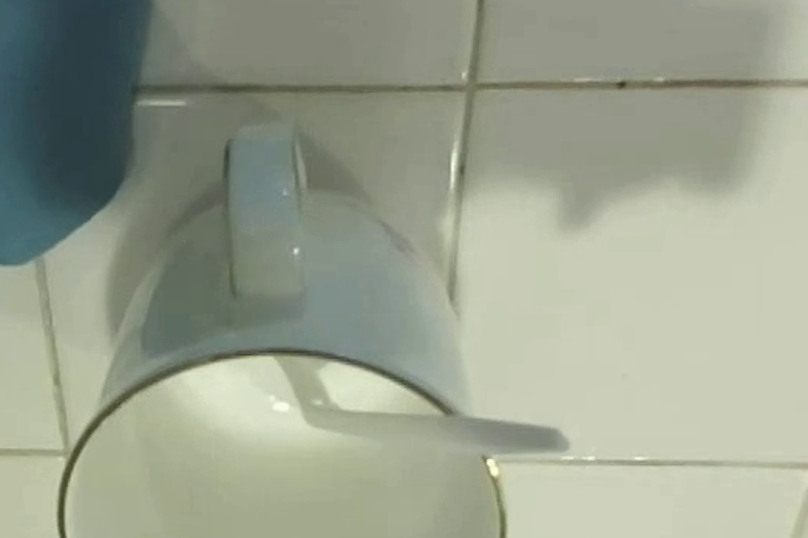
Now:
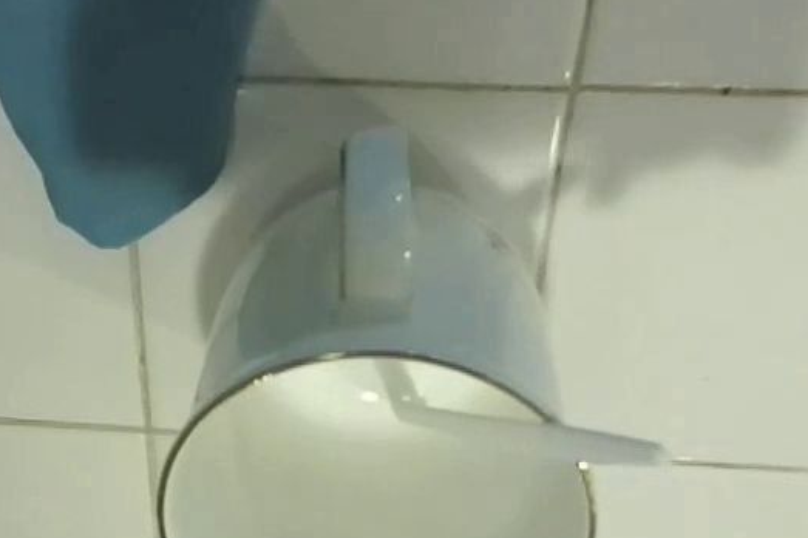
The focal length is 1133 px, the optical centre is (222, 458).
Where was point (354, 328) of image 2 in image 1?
[251, 326]
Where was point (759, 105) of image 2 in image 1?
[655, 98]
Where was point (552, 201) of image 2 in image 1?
[457, 202]
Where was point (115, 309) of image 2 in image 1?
[25, 331]
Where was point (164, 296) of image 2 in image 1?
[74, 315]
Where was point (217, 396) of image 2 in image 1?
[114, 400]
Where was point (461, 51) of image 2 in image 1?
[356, 53]
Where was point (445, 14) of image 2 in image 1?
[338, 16]
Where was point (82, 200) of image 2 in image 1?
out of view
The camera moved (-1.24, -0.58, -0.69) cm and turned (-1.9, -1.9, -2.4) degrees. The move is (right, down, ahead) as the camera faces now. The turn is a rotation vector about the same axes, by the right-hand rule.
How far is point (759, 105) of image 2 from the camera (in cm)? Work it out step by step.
In image 1: (655, 98)
Lens distortion: small
Without the rotation = (655, 98) rotated by (1.9, 1.9, 2.4) degrees = (720, 71)
Shift in x = 720 - 759 = -39 px
Pixels from centre = 720 - 222 = 498 px
Depth = (focal length * move right - pixels from centre * move ahead) / shift = (1133 * (-1.24) - 498 * (-0.69)) / (-39) = (-1404.92 - (-343.62)) / (-39) = -1061.3 / (-39) = 27.2 cm
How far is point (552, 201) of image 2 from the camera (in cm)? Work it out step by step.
In image 1: (457, 202)
Lens distortion: small
Without the rotation = (457, 202) rotated by (1.9, 1.9, 2.4) degrees = (510, 171)
Shift in x = 510 - 552 = -42 px
Pixels from centre = 510 - 222 = 288 px
Depth = (focal length * move right - pixels from centre * move ahead) / shift = (1133 * (-1.24) - 288 * (-0.69)) / (-42) = (-1404.92 - (-198.72)) / (-42) = -1206.2 / (-42) = 28.7 cm
